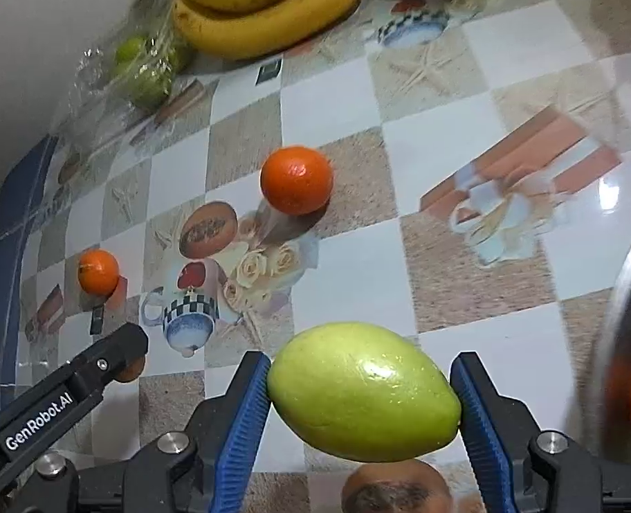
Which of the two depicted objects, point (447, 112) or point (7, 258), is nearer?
point (447, 112)

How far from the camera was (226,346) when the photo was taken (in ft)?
0.801

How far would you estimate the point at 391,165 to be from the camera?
0.743ft

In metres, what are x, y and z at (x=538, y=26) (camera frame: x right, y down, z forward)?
(0.132, -0.141, 0.204)

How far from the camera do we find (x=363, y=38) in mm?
267

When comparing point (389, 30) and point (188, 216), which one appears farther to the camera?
point (188, 216)

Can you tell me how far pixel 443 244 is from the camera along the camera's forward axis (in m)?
0.198

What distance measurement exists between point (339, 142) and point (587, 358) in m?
0.180

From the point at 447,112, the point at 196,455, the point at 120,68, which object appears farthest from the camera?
the point at 120,68

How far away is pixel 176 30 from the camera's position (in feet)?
1.070

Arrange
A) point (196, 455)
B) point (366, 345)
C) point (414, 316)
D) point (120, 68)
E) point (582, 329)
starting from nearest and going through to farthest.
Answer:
point (196, 455) → point (366, 345) → point (582, 329) → point (414, 316) → point (120, 68)

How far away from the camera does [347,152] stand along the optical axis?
0.243m

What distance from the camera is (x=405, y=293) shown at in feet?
0.656

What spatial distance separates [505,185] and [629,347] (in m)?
0.099

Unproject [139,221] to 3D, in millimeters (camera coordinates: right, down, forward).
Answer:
(-145, -28, 327)

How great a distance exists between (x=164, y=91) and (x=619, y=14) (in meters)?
0.376

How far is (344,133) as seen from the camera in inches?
9.77

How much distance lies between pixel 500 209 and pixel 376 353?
0.122m

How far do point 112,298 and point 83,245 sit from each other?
0.086 metres

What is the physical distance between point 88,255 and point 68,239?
0.108m

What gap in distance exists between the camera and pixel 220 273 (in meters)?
0.264

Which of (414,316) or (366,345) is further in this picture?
(414,316)

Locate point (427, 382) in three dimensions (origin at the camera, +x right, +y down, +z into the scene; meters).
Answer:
(0.027, 0.031, 0.099)
